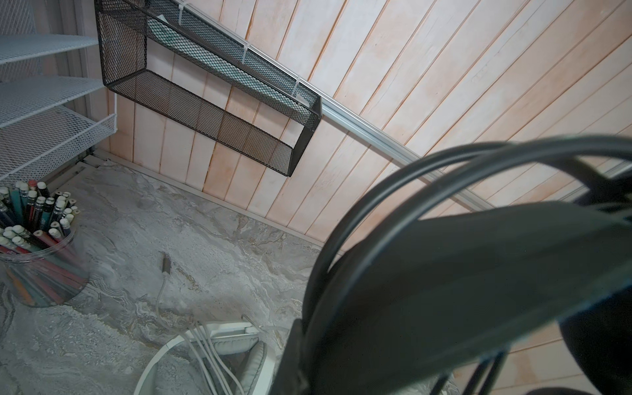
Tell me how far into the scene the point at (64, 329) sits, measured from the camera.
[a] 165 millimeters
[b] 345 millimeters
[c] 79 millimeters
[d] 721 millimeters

[b]

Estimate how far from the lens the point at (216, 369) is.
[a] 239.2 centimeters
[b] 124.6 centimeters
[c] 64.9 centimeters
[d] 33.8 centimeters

[d]

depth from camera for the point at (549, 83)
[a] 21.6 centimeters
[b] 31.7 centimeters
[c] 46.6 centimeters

[c]

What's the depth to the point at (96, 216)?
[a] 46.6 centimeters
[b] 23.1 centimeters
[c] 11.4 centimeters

[a]

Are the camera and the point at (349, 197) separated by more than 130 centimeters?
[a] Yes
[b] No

[b]

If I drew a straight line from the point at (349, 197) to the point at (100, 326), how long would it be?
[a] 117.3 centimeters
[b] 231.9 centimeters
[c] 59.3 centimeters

[c]

